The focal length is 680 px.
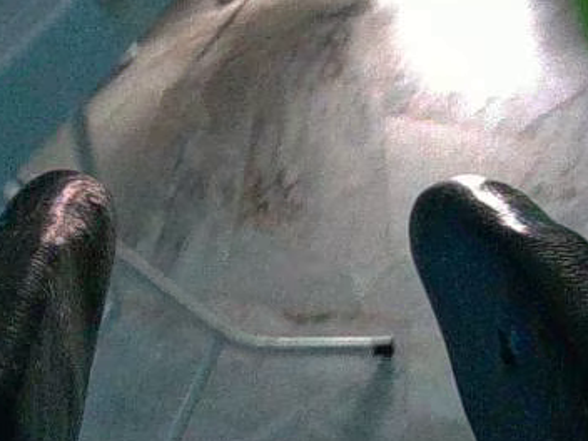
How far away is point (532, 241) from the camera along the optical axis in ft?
0.26

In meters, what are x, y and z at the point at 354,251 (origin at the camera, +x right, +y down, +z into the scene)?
(0.099, 0.050, 1.153)

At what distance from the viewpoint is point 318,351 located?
3.207 ft

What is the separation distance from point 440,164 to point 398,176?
75mm

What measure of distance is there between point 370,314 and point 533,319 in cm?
98.6

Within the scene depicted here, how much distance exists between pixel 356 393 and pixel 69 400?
0.92 m

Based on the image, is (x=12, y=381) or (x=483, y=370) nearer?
(x=12, y=381)

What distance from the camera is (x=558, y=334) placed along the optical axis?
0.07 metres

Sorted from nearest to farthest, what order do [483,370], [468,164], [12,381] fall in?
1. [12,381]
2. [483,370]
3. [468,164]

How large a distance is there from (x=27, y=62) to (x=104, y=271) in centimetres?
28.1

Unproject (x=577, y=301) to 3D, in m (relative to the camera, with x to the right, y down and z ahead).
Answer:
(0.027, 0.008, 0.069)

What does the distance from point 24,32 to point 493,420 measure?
1.110 feet

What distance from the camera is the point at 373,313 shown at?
3.425ft

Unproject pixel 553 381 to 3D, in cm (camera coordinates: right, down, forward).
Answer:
(2.5, 1.5, 7.0)

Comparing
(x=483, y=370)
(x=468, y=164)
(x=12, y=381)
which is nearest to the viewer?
(x=12, y=381)

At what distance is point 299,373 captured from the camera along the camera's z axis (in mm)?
1005

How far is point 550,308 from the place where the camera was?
70 millimetres

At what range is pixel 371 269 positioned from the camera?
3.636ft

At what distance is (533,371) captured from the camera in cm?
7.3

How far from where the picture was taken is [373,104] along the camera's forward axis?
4.707ft

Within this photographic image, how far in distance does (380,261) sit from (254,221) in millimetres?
285
